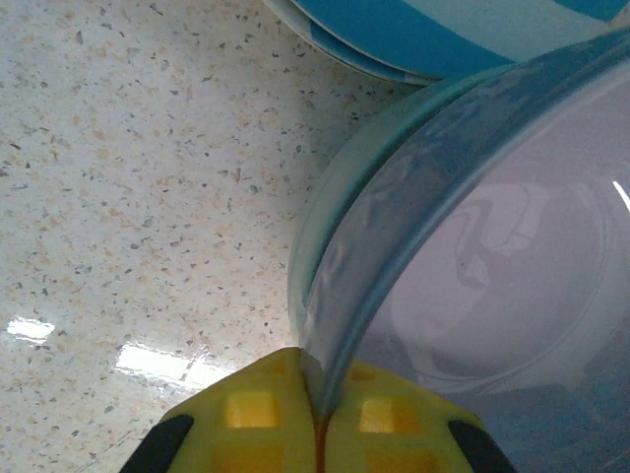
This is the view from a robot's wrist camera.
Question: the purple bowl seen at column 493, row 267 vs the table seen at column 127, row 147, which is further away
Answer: table

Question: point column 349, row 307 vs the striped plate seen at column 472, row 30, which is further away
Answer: striped plate seen at column 472, row 30

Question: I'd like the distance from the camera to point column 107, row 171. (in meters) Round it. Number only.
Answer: 0.15

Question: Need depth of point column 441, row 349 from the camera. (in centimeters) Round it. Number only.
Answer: 13

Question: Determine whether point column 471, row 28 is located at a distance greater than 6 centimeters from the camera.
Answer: yes

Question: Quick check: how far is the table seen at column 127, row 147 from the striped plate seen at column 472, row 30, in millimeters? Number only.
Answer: 137

